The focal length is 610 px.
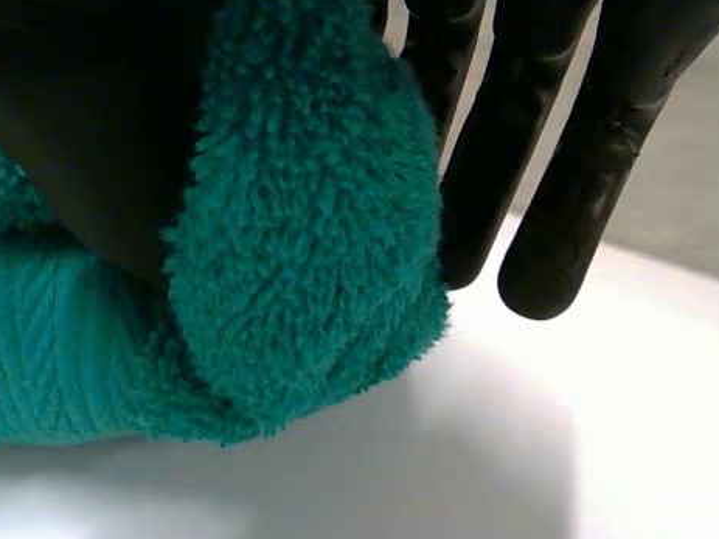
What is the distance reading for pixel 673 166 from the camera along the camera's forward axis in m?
0.512

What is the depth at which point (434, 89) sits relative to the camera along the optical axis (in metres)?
0.142

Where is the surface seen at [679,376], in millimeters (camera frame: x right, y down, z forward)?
(148, 50, 281)

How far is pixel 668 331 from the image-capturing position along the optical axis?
34.5cm

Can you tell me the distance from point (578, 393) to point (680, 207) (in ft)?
1.151

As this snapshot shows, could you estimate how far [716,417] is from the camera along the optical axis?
0.825 ft

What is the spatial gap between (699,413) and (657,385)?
0.020 m

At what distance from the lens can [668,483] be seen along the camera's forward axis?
0.198 m

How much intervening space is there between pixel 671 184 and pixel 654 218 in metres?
0.031

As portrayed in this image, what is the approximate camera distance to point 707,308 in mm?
416

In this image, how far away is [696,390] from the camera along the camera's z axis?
27.2 centimetres

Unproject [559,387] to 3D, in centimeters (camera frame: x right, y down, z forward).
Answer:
(7.8, 4.6, 23.8)

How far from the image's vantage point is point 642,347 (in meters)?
0.307

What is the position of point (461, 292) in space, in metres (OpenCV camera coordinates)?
(0.051, 0.012, 0.305)

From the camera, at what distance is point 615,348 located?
29.5 centimetres
